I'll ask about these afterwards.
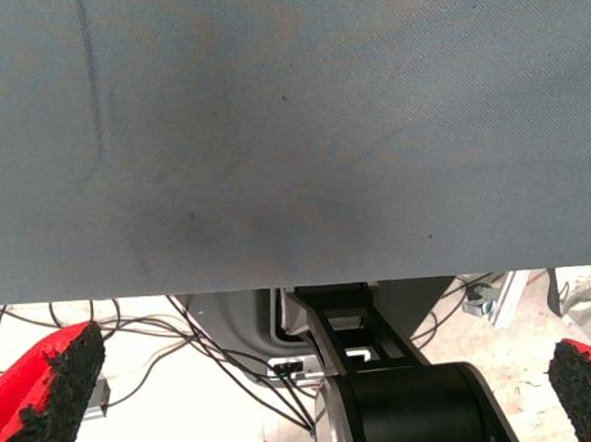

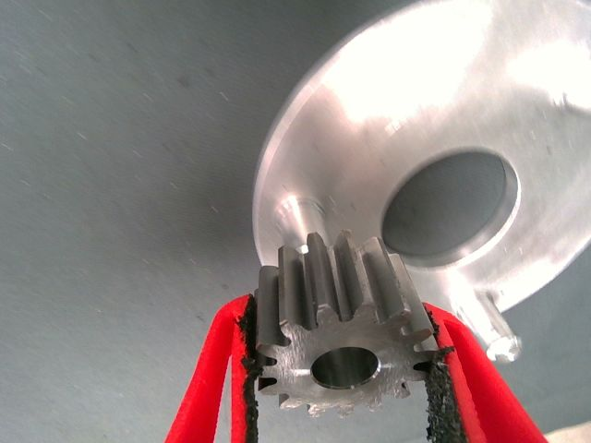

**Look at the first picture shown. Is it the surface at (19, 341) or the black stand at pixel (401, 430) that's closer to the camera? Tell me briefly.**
Looks like the black stand at pixel (401, 430).

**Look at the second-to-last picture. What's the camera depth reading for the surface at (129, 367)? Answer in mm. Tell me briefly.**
1354 mm, roughly.

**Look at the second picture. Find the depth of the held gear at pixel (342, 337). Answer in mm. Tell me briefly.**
Approximately 74 mm.

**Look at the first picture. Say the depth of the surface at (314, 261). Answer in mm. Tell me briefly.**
Around 230 mm.

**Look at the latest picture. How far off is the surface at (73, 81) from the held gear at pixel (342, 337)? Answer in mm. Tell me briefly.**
Roughly 91 mm.

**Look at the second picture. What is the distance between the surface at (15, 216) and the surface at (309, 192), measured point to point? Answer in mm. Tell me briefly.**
Estimated: 90 mm.

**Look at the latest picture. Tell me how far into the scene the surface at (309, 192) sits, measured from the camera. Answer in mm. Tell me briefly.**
Somewhere near 112 mm.

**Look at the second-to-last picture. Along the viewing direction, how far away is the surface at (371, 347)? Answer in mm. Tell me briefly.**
Somewhere near 782 mm.

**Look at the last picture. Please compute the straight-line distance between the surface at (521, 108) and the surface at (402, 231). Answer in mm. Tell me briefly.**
The distance is about 55 mm.

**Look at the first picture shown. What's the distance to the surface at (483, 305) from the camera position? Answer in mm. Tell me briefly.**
About 1362 mm from the camera.

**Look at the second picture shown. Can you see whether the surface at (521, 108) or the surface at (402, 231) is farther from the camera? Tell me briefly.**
It would be the surface at (402, 231).

